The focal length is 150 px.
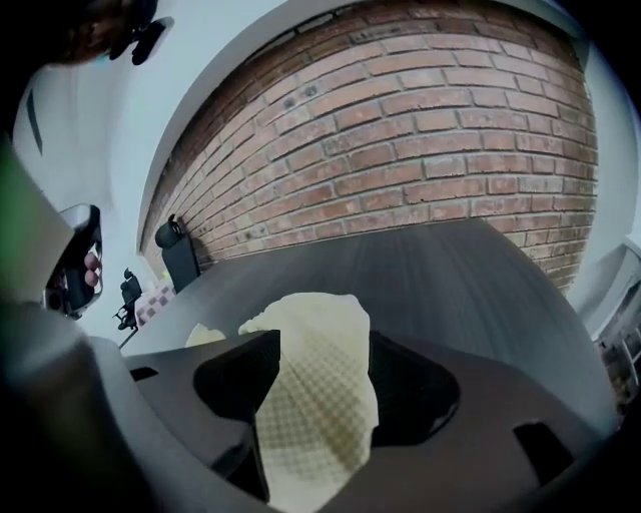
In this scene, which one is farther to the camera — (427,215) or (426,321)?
(427,215)

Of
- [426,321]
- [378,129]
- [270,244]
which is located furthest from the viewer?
[270,244]

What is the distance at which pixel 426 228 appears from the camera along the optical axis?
33.5cm

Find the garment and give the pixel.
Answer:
(311, 340)

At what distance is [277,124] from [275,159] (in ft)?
0.346

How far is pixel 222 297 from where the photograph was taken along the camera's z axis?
1.268ft

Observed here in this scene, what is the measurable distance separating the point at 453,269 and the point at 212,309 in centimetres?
53.7

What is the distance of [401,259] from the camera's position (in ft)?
0.899

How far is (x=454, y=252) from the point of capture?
227 millimetres

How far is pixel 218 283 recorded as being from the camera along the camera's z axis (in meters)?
0.498

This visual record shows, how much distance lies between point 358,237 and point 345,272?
158mm

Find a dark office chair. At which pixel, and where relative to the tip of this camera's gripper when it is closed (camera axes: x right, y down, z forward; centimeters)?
[180, 255], offset (-86.2, -7.0, 64.6)

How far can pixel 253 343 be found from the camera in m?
0.069

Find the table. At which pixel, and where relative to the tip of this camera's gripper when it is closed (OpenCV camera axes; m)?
(451, 270), offset (0.219, -0.035, 0.094)

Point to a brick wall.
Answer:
[422, 130]

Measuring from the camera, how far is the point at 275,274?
1.312ft

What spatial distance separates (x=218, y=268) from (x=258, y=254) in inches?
10.41

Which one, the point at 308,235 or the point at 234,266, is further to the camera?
the point at 234,266

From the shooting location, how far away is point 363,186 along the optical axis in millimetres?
371

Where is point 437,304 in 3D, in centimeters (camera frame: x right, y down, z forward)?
(15.2, 5.9, 16.5)

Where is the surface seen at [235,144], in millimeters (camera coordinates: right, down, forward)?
(-294, -399, 418)
